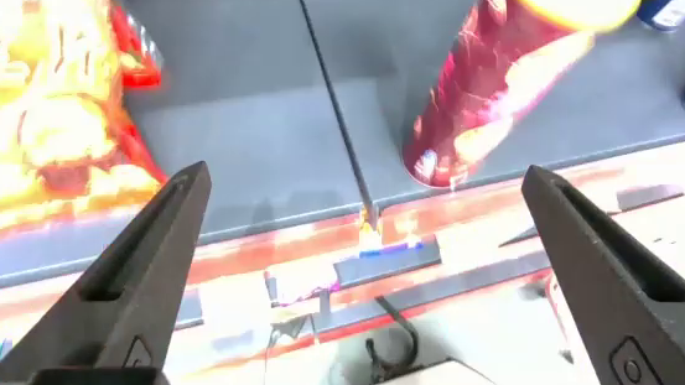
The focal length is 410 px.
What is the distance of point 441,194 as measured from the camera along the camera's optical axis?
1.230ft

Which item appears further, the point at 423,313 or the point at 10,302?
the point at 423,313

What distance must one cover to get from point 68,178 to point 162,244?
261 millimetres

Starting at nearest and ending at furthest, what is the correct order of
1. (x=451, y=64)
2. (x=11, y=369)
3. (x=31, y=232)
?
(x=11, y=369) < (x=451, y=64) < (x=31, y=232)

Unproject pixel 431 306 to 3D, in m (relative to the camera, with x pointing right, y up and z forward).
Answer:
(0.263, -0.339, 1.190)

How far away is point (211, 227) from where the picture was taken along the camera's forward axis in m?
0.334

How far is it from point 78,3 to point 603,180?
48.5 cm

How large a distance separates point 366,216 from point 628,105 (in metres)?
0.331

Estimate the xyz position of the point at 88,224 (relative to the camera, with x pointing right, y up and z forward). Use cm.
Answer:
(-20.4, -2.6, 32.2)

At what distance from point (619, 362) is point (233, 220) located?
29.6cm

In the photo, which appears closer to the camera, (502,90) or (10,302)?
(502,90)

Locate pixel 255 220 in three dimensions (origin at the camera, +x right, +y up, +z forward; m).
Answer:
(-0.073, -0.025, 0.341)

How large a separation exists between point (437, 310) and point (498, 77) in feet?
3.588

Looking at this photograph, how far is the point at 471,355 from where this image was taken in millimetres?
1215

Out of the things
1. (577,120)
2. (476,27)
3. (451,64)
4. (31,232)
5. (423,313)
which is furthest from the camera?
(423,313)

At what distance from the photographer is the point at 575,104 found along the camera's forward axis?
44.2cm

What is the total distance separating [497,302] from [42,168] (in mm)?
1266

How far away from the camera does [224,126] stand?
37.7cm

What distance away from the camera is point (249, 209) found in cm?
34.5

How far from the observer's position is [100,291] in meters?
0.078

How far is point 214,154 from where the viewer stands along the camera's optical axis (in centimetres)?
36.3

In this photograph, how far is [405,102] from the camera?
416mm

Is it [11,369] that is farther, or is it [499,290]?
[499,290]
